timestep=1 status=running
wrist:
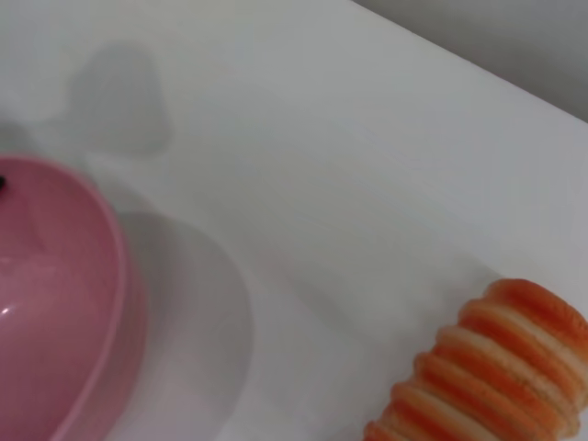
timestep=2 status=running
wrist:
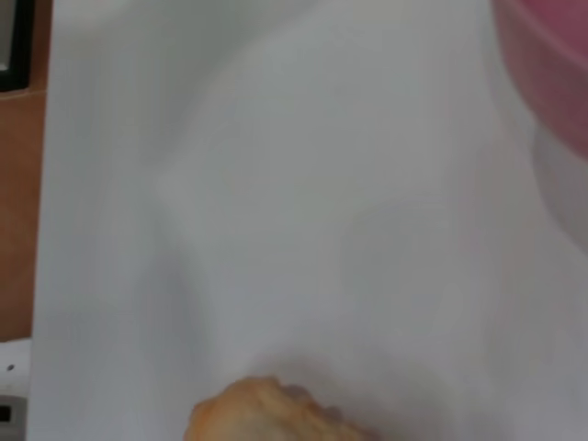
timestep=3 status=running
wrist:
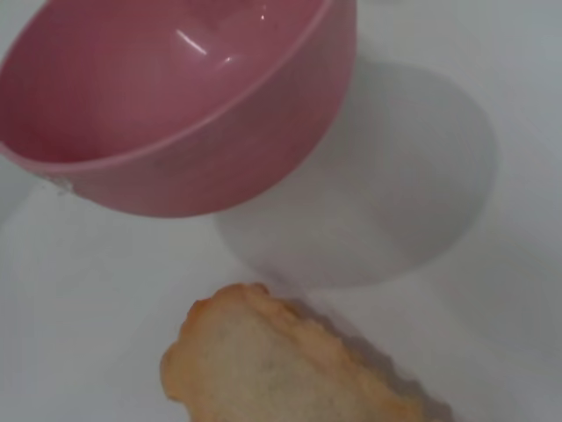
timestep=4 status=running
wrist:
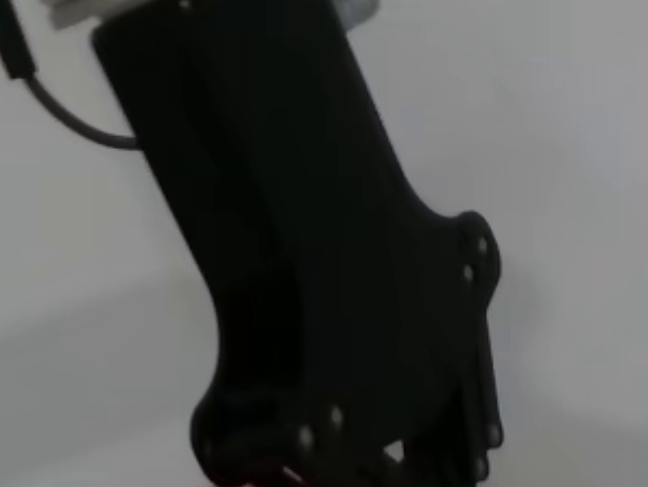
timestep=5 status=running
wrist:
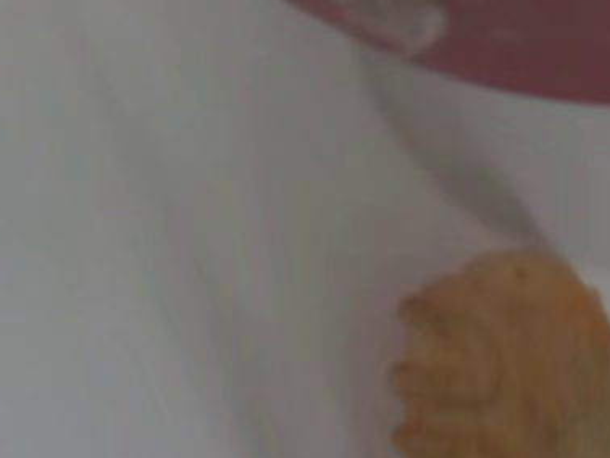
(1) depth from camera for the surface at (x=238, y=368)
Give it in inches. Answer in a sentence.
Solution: Along the camera's viewing axis, the surface at (x=238, y=368) is 9 inches out.
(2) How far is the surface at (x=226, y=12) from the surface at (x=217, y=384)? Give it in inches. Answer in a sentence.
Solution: A string stretched from the surface at (x=226, y=12) to the surface at (x=217, y=384) would measure 4 inches.
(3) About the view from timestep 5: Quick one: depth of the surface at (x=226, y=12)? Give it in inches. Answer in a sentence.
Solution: The distance from the camera to the surface at (x=226, y=12) is 10 inches.
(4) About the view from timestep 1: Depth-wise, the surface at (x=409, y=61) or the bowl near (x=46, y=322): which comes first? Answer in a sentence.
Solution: In the depth comparison of the surface at (x=409, y=61) and the bowl near (x=46, y=322), the closer one is the bowl near (x=46, y=322).
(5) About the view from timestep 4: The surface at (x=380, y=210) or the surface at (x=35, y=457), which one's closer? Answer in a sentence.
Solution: Out of the surface at (x=35, y=457) and the surface at (x=380, y=210), closest to the camera is the surface at (x=380, y=210).
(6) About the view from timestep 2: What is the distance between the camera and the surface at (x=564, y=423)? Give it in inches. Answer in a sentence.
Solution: In camera coordinates, the surface at (x=564, y=423) has a depth of 9 inches.
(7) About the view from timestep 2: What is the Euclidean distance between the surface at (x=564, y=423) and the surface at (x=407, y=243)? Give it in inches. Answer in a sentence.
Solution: distance from the surface at (x=564, y=423) to the surface at (x=407, y=243) is roughly 4 inches
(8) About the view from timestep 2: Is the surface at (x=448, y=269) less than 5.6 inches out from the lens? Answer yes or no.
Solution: no
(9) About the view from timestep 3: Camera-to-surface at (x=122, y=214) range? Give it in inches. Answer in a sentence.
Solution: The surface at (x=122, y=214) sits 12 inches from the camera.
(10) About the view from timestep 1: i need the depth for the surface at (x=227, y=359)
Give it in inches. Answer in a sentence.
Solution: The surface at (x=227, y=359) sits 10 inches from the camera.
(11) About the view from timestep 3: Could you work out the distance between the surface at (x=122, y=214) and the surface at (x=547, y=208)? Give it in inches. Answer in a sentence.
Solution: The distance separating the surface at (x=122, y=214) and the surface at (x=547, y=208) is roughly 9 inches.
